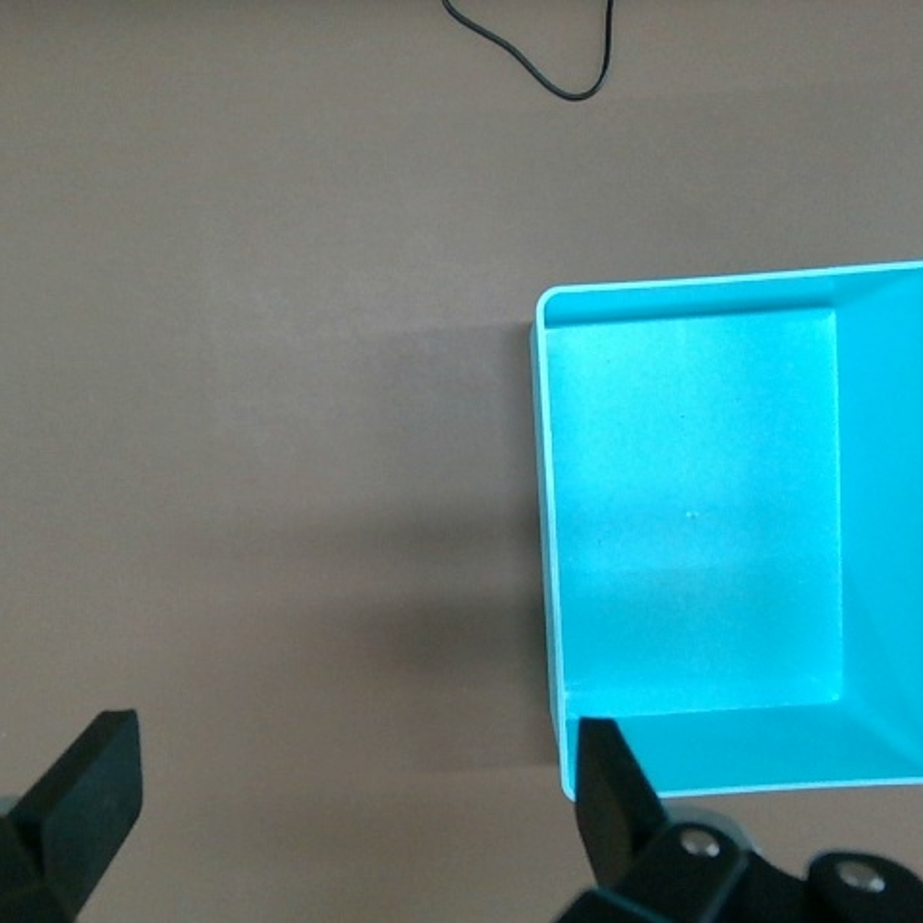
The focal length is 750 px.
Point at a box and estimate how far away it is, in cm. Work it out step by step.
Location: (891, 520)
Opposite edges: (736, 277), (763, 792)
Size in the image = √((763 - 736)² + (792 - 277)²) = 516 px
Physical size ≈ 31.7 cm
Distance = focal length · physical size / size in the image = 750 · 31.7 / 516 = 46.1 cm
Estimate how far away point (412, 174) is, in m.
0.528
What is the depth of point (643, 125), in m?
0.522
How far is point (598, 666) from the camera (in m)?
0.555
